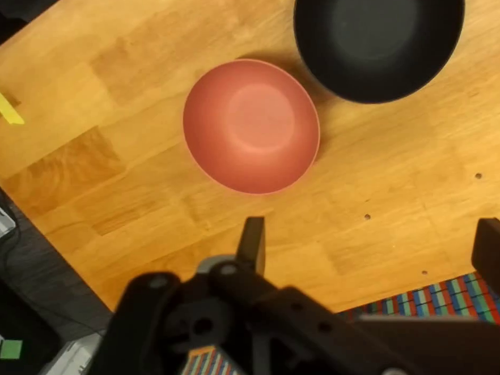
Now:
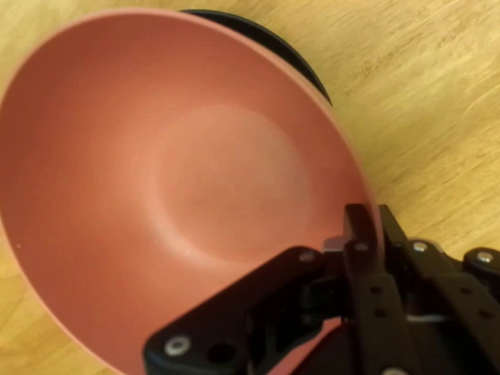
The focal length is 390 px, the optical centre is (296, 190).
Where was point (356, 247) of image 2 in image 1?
on the gripper
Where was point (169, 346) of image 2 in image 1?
on the gripper
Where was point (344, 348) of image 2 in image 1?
on the gripper
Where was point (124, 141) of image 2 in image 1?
out of view
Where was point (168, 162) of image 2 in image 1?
out of view
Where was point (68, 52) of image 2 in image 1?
out of view
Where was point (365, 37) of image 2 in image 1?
out of view
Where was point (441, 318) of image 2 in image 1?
on the gripper
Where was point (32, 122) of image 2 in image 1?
out of view
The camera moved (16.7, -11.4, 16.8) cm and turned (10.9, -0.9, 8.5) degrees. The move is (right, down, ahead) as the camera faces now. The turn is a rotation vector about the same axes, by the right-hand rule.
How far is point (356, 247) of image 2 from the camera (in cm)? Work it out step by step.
In image 1: it moves with the camera, so can't triangulate
Depth ≈ 12.7 cm
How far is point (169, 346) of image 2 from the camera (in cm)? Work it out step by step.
In image 1: it moves with the camera, so can't triangulate
Depth ≈ 8.4 cm
